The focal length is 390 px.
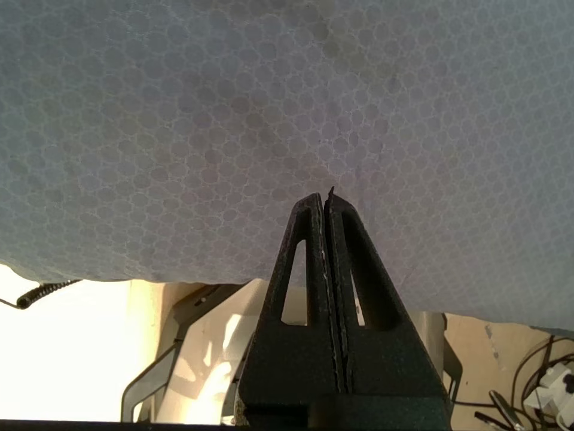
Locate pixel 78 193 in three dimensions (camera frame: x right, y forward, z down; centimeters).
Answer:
(-8.6, 16.0, -0.9)

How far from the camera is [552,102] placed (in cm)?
19.8

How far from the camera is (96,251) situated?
0.598 ft

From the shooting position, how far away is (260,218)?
0.182 meters

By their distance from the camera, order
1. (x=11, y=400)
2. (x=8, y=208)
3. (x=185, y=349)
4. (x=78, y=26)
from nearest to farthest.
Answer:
1. (x=78, y=26)
2. (x=8, y=208)
3. (x=185, y=349)
4. (x=11, y=400)

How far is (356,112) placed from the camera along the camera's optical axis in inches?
6.72

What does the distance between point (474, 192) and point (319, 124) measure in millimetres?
98

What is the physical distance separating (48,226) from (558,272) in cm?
29.3

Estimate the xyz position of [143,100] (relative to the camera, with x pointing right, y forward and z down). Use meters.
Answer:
(-0.054, 0.147, -0.043)

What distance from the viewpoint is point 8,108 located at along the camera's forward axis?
141 millimetres

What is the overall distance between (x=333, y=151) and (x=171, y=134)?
0.226 ft

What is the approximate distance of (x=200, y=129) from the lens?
0.511 feet

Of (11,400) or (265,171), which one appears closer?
(265,171)

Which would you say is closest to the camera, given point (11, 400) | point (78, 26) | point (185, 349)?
point (78, 26)

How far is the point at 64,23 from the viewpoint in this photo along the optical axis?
133 mm

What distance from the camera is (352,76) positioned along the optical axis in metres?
0.164

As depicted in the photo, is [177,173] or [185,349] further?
[185,349]

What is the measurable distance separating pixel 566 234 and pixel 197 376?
0.469 meters

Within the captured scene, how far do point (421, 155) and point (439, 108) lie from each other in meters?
0.023

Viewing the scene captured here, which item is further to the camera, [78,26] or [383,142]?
[383,142]

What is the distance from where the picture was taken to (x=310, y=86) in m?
0.160

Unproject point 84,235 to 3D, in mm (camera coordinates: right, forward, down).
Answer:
(-91, 174, 9)

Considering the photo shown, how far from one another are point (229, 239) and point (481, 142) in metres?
0.135
